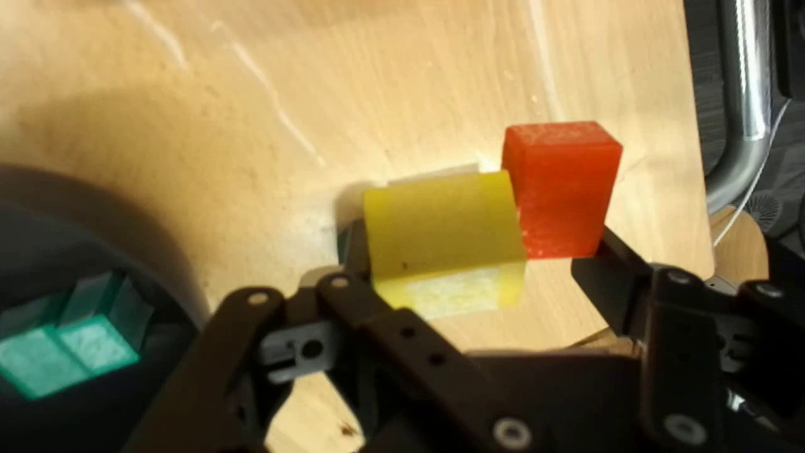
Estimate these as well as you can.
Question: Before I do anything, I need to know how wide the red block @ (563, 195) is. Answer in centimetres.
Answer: 3.0

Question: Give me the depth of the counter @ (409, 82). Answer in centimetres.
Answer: 22.4

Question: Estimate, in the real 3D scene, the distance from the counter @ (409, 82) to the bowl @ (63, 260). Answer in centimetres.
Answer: 19.7

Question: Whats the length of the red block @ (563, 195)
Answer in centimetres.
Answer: 4.3

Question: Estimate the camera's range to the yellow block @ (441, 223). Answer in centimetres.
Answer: 13.5

